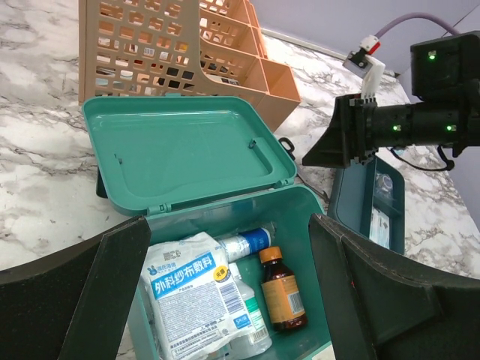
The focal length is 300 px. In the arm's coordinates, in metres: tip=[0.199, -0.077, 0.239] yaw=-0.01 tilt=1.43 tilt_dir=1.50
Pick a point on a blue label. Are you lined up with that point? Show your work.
Blue label: pixel (192, 270)
Where the gripper would land if it went straight down: (163, 282)
Error right in the image: about 0.028 m
Error up in the image: about 0.016 m
Image right, in the arm's axes = (cos(yaw), sin(yaw)) = (cos(-0.01), sin(-0.01)) = (1.000, -0.010)
Image up, in the arm's axes = (-sin(yaw), cos(yaw)) = (0.010, 1.000)
Move = error right * image right + error up * image up = 0.028 * (1.000, -0.010) + 0.016 * (0.010, 1.000) = (0.028, 0.016) m
Target = tip + move = (0.199, -0.077) + (0.028, 0.016) = (0.227, -0.061) m
Length of the move = sqrt(0.028^2 + 0.016^2) = 0.032 m
Lined up (within 0.02 m)? 0.032 >= 0.02, so no
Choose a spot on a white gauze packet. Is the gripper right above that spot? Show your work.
White gauze packet: pixel (200, 313)
Where the gripper would land if it went straight down: (163, 282)
Error right in the image: about 0.038 m
Error up in the image: about -0.024 m
Image right, in the arm's axes = (cos(yaw), sin(yaw)) = (cos(-0.01), sin(-0.01)) = (1.000, -0.010)
Image up, in the arm's axes = (-sin(yaw), cos(yaw)) = (0.010, 1.000)
Move = error right * image right + error up * image up = 0.038 * (1.000, -0.010) + (-0.024) * (0.010, 1.000) = (0.038, -0.024) m
Target = tip + move = (0.199, -0.077) + (0.038, -0.024) = (0.237, -0.101) m
Length of the move = sqrt(0.038^2 + (-0.024)^2) = 0.045 m
Lined up (within 0.02 m)? 0.045 >= 0.02, so no
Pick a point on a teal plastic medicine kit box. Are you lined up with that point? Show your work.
Teal plastic medicine kit box: pixel (193, 164)
Where the gripper would land if it went straight down: (163, 282)
Error right in the image: about 0.016 m
Error up in the image: about 0.131 m
Image right, in the arm's axes = (cos(yaw), sin(yaw)) = (cos(-0.01), sin(-0.01)) = (1.000, -0.010)
Image up, in the arm's axes = (-sin(yaw), cos(yaw)) = (0.010, 1.000)
Move = error right * image right + error up * image up = 0.016 * (1.000, -0.010) + 0.131 * (0.010, 1.000) = (0.017, 0.131) m
Target = tip + move = (0.199, -0.077) + (0.017, 0.131) = (0.216, 0.054) m
Length of the move = sqrt(0.017^2 + 0.131^2) = 0.132 m
Lined up (within 0.02 m)? 0.132 >= 0.02, so no
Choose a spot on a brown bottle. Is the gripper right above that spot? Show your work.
Brown bottle: pixel (287, 314)
Where the gripper would land if it went straight down: (163, 282)
Error right in the image: about 0.155 m
Error up in the image: about -0.015 m
Image right, in the arm's axes = (cos(yaw), sin(yaw)) = (cos(-0.01), sin(-0.01)) = (1.000, -0.010)
Image up, in the arm's axes = (-sin(yaw), cos(yaw)) = (0.010, 1.000)
Move = error right * image right + error up * image up = 0.155 * (1.000, -0.010) + (-0.015) * (0.010, 1.000) = (0.155, -0.017) m
Target = tip + move = (0.199, -0.077) + (0.155, -0.017) = (0.354, -0.094) m
Length of the move = sqrt(0.155^2 + (-0.017)^2) = 0.156 m
Lined up (within 0.02 m)? 0.156 >= 0.02, so no
